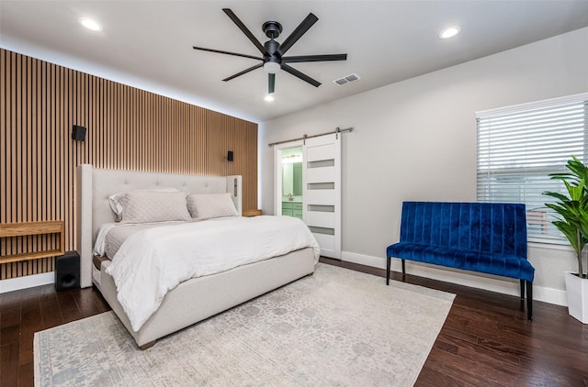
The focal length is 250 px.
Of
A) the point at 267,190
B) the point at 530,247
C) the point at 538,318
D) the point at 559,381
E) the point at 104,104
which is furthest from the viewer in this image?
the point at 267,190

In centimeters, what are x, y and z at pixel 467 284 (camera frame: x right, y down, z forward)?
(214, 113, 308)

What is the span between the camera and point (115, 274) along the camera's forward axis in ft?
6.51

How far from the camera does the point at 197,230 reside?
223 cm

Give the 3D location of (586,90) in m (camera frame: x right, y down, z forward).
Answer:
(2.89, -1.02, 2.46)

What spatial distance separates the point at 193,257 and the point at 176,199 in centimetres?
164

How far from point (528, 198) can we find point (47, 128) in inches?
222

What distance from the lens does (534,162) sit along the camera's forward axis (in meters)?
2.71

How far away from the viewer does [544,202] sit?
266 centimetres

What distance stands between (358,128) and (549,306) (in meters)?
3.11

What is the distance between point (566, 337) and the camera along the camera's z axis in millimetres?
1988

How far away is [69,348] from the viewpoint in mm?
1793

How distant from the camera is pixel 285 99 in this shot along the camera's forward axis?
4.31m

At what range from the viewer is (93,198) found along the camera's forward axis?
324cm

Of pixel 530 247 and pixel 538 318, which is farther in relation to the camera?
pixel 530 247

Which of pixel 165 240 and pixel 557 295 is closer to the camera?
pixel 165 240

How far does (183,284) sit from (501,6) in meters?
3.56

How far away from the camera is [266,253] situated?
268 centimetres

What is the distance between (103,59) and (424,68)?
4016 mm

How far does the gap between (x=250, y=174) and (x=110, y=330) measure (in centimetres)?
376

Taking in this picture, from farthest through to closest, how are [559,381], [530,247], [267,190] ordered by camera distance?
[267,190] > [530,247] > [559,381]

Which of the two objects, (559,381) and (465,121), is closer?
(559,381)

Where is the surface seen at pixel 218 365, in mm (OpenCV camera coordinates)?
(-497, 1130, 1636)
